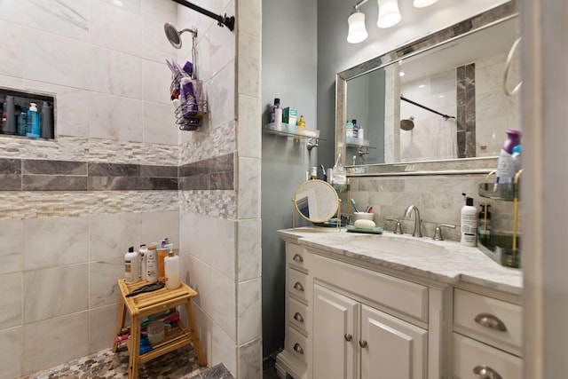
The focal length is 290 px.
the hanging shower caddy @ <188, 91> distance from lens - 1.525 meters
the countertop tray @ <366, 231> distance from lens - 1.464 meters
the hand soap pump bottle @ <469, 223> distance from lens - 1.200 meters
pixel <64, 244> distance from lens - 1.571 meters
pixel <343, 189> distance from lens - 1.750 meters
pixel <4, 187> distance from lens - 1.430 meters
